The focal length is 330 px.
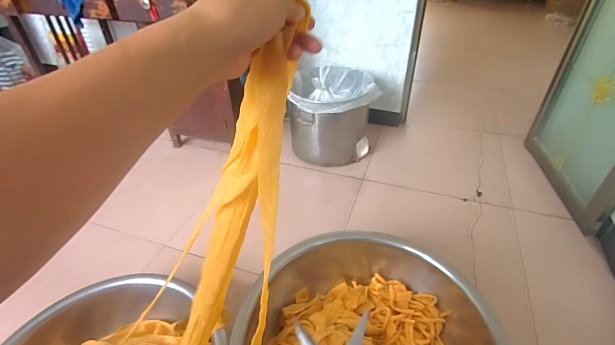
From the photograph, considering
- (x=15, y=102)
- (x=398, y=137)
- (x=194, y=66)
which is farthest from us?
(x=398, y=137)

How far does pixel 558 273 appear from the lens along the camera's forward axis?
1.08 metres

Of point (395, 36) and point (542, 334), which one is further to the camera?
point (395, 36)

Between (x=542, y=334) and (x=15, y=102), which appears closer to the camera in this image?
(x=15, y=102)

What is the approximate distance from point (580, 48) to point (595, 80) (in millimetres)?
220

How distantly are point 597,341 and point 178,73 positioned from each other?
1239 mm

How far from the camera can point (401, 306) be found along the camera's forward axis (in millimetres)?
959

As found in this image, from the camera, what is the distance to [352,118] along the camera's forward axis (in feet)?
4.92

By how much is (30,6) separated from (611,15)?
8.035ft

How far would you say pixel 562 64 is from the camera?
1.62 m

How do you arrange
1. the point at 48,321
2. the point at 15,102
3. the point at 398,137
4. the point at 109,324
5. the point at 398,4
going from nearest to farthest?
the point at 15,102
the point at 48,321
the point at 109,324
the point at 398,4
the point at 398,137

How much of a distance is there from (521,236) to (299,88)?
1168mm

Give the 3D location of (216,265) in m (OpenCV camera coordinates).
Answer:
(-0.129, 0.132, 0.464)

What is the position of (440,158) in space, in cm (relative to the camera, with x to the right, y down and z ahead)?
(72.3, -7.7, 177.1)

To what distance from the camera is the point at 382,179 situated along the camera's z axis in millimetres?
1575

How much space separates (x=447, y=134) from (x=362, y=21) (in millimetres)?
836

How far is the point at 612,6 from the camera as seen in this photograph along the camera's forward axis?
53.08 inches

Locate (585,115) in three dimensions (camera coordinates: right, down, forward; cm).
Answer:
(119.6, -24.8, 140.3)

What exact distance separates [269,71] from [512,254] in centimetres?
123.3

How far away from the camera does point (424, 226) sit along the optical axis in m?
1.32

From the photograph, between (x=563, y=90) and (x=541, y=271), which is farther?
(x=563, y=90)

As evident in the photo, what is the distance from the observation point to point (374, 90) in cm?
145.8

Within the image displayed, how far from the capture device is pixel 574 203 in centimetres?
136.0
